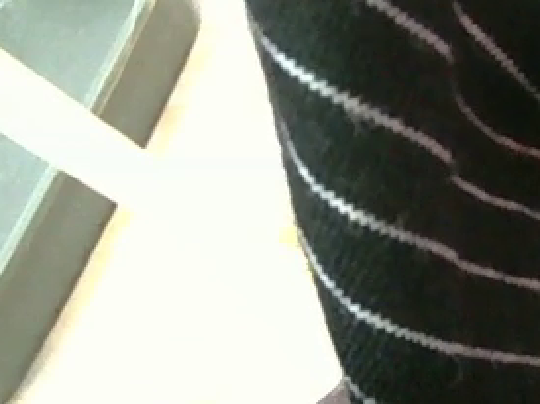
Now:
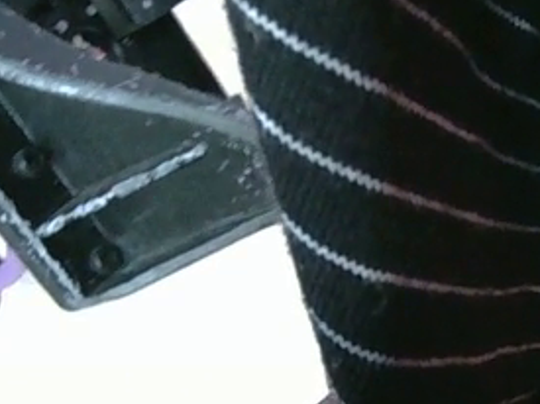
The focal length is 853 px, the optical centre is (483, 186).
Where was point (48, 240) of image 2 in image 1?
out of view
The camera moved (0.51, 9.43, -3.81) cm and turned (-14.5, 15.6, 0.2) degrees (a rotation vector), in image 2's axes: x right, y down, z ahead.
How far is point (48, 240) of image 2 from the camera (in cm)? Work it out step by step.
In image 1: out of view, so can't triangulate
Depth by eye ≈ 20.6 cm
